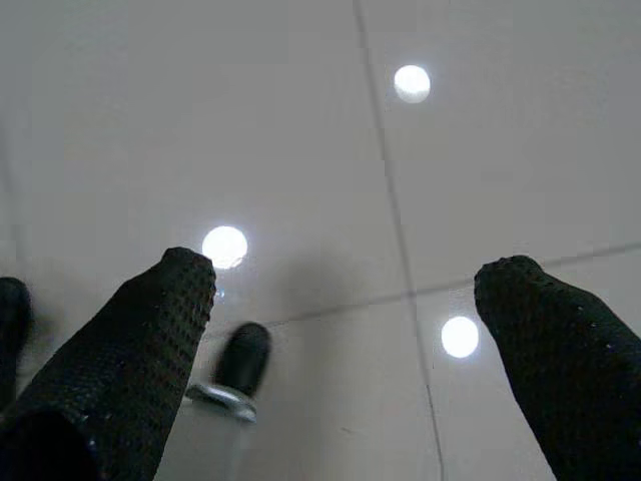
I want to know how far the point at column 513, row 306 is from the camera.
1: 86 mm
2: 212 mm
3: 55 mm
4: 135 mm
1
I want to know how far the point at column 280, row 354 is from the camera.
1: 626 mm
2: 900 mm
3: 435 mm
1
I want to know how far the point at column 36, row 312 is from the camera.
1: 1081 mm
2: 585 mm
2
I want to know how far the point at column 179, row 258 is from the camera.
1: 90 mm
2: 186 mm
1
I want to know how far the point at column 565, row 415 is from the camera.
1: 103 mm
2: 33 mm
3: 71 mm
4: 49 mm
3
